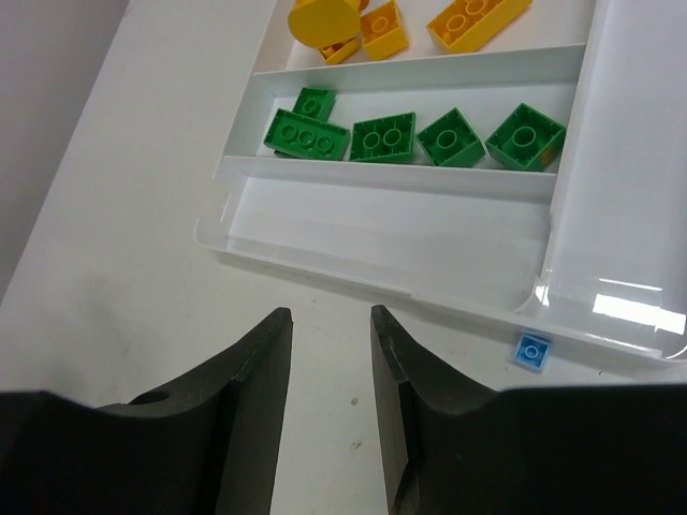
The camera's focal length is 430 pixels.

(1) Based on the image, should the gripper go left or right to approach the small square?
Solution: Right
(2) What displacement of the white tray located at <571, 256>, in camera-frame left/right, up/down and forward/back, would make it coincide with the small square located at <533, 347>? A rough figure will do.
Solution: Left by 1 in, down by 2 in and back by 0 in
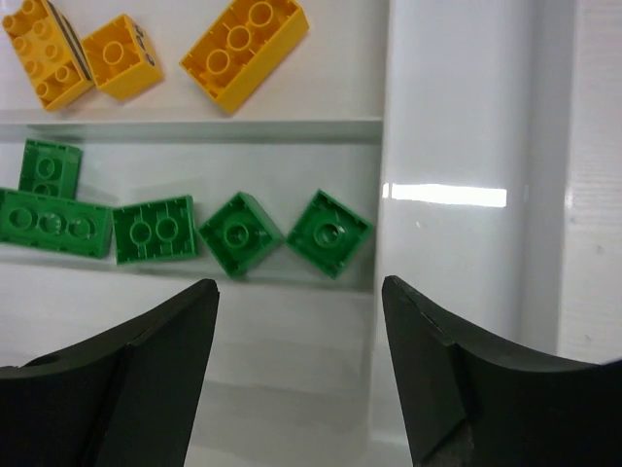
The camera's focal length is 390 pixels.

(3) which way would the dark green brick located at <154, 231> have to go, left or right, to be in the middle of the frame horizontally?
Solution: Right
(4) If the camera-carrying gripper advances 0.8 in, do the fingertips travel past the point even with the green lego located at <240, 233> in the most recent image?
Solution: No
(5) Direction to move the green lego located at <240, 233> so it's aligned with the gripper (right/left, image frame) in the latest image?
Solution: Right
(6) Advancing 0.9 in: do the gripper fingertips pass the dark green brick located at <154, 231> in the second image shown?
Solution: No
